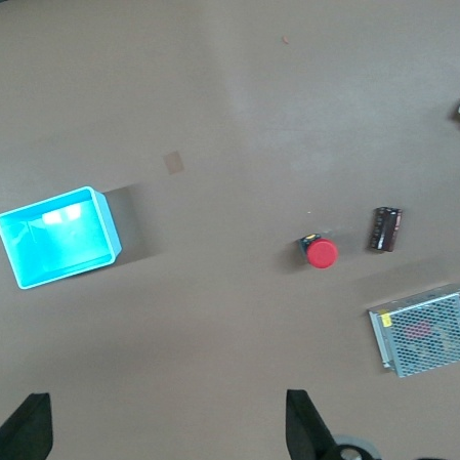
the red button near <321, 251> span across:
4 centimeters
